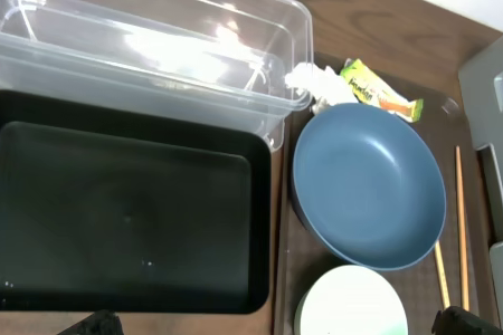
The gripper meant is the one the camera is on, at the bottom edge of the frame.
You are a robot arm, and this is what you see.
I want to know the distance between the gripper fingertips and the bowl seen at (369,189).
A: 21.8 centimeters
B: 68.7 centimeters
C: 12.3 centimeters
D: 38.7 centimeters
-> D: 38.7 centimeters
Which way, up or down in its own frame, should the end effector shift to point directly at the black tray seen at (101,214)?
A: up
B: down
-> B: down
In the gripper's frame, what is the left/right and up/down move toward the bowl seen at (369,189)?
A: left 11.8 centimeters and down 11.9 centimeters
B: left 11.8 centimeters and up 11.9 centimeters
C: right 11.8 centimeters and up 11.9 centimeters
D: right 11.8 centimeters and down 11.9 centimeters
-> D: right 11.8 centimeters and down 11.9 centimeters
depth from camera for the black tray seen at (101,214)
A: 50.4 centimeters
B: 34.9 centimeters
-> B: 34.9 centimeters
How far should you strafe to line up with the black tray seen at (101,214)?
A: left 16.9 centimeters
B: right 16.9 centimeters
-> A: left 16.9 centimeters
